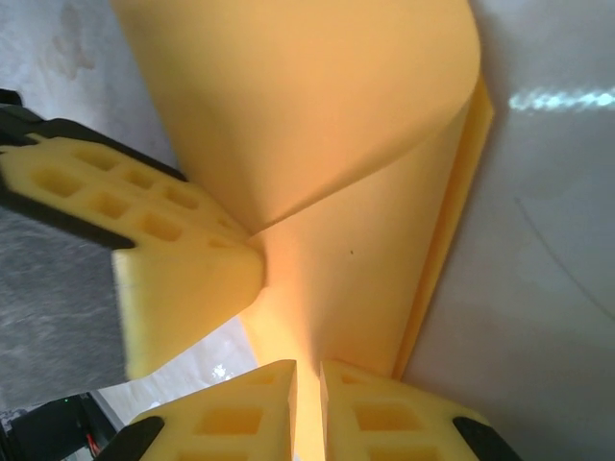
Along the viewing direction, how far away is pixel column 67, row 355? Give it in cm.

approx. 7.2 centimetres

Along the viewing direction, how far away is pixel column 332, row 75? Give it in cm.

approx. 7.2 centimetres

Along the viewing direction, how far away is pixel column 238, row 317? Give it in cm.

approx. 12.4 centimetres

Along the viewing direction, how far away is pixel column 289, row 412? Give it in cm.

approx. 7.4 centimetres

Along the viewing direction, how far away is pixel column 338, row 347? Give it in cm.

approx. 9.3 centimetres

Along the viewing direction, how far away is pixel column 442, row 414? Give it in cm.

approx. 6.4 centimetres

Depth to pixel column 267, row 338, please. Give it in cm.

approx. 11.4 centimetres

